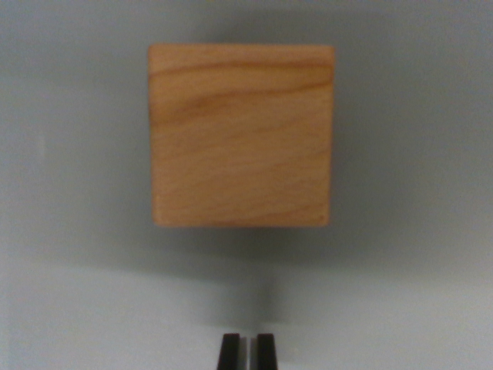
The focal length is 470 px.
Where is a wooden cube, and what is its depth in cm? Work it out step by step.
Location: (240, 113)
Edge pixels: (241, 45), (241, 226)
Span in pixels = 226 − 45 = 181 px
Physical span ≈ 4.4 cm
Distance from the camera = focal length × physical span / span in pixels = 470 × 4.4 / 181 = 11.4 cm
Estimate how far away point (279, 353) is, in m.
0.16
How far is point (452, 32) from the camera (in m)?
0.15
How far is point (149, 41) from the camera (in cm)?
15.1
